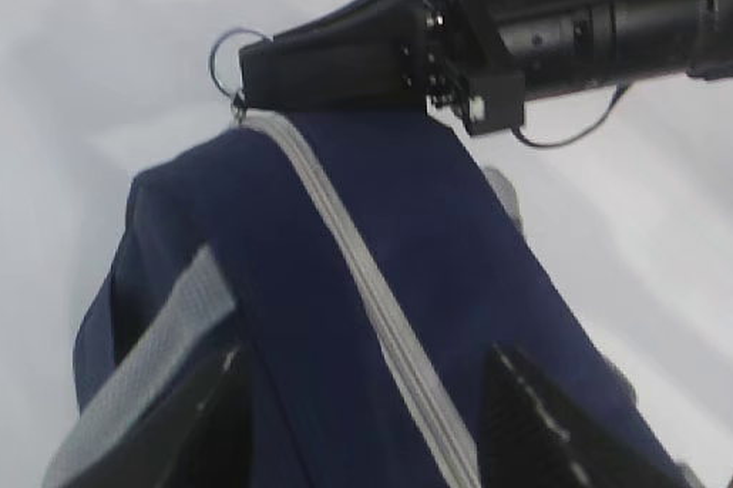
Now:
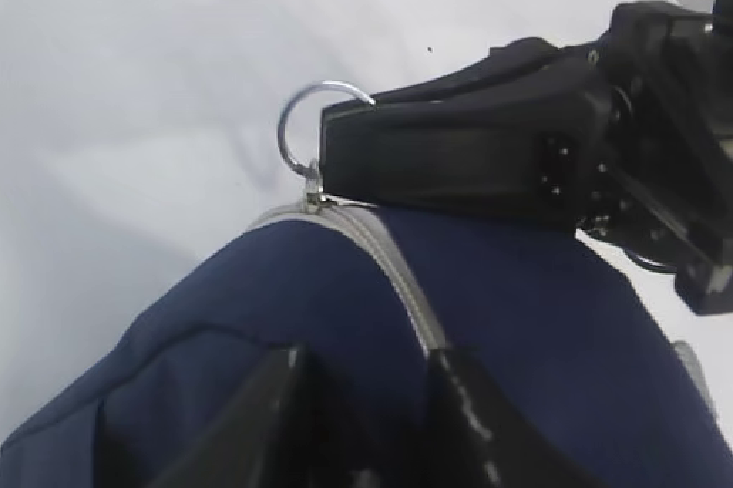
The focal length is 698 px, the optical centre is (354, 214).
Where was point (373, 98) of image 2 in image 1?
[273, 36]
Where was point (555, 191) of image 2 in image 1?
[409, 82]
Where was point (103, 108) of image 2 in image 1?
[130, 98]
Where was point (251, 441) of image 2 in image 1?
on the gripper
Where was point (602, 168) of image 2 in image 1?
[432, 58]
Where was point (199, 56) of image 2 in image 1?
[204, 47]
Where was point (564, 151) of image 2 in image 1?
[405, 50]
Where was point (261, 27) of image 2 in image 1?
[253, 18]
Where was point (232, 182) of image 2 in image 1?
hidden
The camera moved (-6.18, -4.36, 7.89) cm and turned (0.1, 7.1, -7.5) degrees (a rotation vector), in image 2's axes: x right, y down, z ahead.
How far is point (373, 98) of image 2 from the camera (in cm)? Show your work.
Match in image 1: (273, 36)
Lens distortion: small
Without the rotation = (273, 36) rotated by (-0.1, -7.1, 7.5) degrees = (209, 19)
Disparity in x = 209 - 373 = -164 px
Pixels from centre = 209 - 354 = -145 px
Depth = (focal length * move right - pixels from centre * move ahead) / disparity = (698 * (-6.18) - (-145) * 7.89) / (-164) = (-4313.64 - (-1144.05)) / (-164) = -3169.59 / (-164) = 19.3 cm
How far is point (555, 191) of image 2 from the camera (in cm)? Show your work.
Match in image 1: (409, 82)
Lens distortion: small
Without the rotation = (409, 82) rotated by (-0.1, -7.1, 7.5) degrees = (339, 86)
Disparity in x = 339 - 555 = -216 px
Pixels from centre = 339 - 354 = -15 px
Depth = (focal length * move right - pixels from centre * move ahead) / disparity = (698 * (-6.18) - (-15) * 7.89) / (-216) = (-4313.64 - (-118.35)) / (-216) = -4195.29 / (-216) = 19.4 cm
